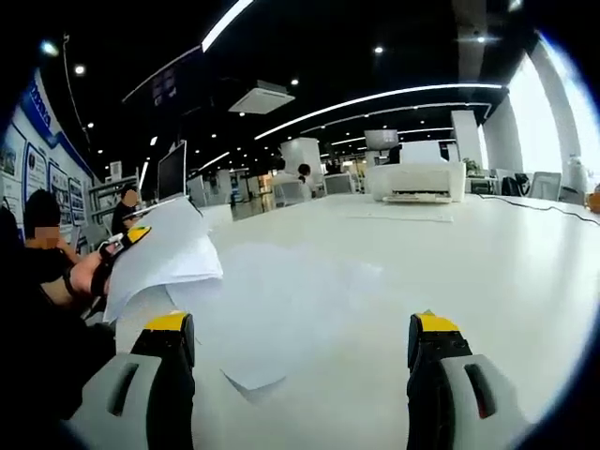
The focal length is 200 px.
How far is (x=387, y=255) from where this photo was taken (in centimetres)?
26.2

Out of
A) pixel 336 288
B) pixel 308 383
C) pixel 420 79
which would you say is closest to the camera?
pixel 308 383

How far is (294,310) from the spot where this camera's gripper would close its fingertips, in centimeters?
5.5

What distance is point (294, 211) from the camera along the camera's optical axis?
0.793 meters

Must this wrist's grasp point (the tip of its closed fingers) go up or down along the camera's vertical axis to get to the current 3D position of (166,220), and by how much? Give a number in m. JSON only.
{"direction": "up", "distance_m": 0.068}

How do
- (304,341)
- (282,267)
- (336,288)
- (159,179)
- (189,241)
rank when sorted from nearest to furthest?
(304,341), (336,288), (189,241), (282,267), (159,179)

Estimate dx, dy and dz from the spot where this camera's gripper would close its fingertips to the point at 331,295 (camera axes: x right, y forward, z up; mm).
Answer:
(20, 63, -14)

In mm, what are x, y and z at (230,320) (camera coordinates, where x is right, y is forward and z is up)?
(-68, 167, -89)

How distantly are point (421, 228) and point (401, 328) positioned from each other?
0.957 feet

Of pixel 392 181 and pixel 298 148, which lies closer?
pixel 392 181

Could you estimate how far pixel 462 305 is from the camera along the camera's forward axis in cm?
12.2

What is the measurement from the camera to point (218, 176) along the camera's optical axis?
15.117 feet

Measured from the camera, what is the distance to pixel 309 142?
203.27 inches

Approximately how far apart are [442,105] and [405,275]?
553.9 cm

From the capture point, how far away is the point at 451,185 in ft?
1.788

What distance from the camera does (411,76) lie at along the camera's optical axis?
8.151ft

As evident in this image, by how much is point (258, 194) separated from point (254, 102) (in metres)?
2.354

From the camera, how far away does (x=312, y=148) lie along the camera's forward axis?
5185mm

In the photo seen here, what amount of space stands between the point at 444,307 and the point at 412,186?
2.195 feet

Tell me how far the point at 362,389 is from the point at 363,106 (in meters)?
5.383

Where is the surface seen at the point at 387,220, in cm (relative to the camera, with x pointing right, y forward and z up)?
(21.3, 45.1, 1.7)

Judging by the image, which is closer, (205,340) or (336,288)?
(205,340)

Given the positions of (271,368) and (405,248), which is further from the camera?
(405,248)

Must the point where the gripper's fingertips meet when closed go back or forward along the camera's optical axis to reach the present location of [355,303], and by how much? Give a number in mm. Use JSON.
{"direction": "forward", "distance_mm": 42}

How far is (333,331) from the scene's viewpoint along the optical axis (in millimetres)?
139

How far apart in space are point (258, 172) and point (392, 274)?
506.7 centimetres

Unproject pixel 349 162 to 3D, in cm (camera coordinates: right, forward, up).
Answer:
(129.8, 497.4, 174.3)
